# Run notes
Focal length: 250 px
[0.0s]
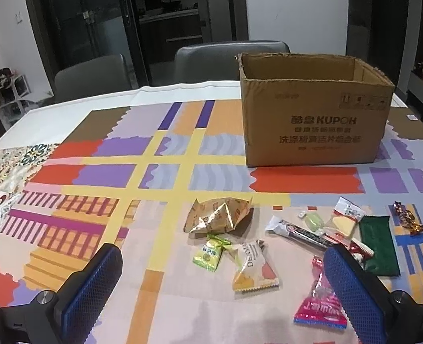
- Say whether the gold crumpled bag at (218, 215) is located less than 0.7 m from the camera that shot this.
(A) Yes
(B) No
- A
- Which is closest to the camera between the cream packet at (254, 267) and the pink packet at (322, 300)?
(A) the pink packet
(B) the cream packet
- A
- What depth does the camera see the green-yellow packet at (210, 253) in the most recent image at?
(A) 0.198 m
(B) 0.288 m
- B
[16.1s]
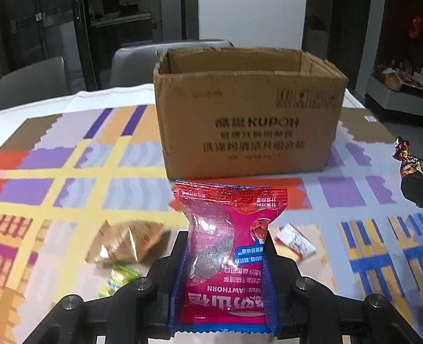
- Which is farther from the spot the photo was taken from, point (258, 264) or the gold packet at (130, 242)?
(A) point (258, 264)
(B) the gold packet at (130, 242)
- B
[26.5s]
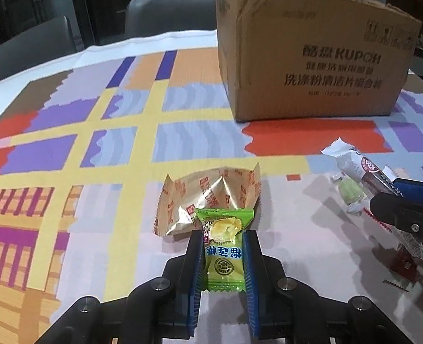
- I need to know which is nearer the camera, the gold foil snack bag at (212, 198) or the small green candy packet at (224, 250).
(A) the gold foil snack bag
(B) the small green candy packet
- B
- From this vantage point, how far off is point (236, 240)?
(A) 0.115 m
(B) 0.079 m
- A
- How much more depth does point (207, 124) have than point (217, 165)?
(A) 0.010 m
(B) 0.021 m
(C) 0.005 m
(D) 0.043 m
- D
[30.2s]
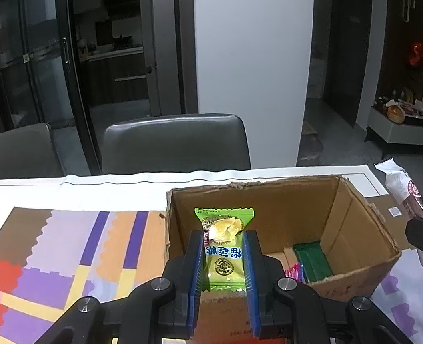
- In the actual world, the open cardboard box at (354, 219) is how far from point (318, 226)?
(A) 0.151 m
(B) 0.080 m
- B
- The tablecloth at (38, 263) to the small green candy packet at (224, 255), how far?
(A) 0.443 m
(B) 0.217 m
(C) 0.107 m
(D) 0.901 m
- A
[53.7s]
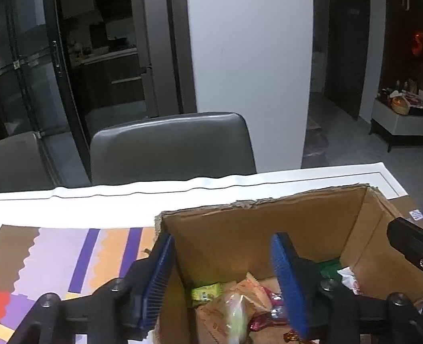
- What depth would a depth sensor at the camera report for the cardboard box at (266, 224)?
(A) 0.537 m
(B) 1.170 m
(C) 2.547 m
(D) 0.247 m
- D
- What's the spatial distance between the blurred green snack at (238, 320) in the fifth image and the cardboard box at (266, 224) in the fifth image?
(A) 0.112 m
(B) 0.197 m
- A
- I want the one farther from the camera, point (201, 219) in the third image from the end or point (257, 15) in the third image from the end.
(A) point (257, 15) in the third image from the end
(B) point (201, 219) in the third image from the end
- A
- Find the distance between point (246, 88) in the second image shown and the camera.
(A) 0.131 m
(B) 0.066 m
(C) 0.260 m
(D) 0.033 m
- C
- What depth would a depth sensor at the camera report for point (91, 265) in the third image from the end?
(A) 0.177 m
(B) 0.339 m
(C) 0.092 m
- A
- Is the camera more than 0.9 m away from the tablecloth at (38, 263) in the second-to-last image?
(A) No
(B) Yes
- A
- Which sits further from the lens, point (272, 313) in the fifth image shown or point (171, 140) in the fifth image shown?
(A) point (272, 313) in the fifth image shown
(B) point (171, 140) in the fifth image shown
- B
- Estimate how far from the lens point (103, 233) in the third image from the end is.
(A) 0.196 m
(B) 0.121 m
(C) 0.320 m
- A
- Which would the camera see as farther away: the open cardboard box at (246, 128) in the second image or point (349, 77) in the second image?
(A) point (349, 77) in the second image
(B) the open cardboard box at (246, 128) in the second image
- A
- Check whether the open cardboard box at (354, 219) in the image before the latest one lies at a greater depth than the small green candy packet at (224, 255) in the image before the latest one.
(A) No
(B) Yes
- B
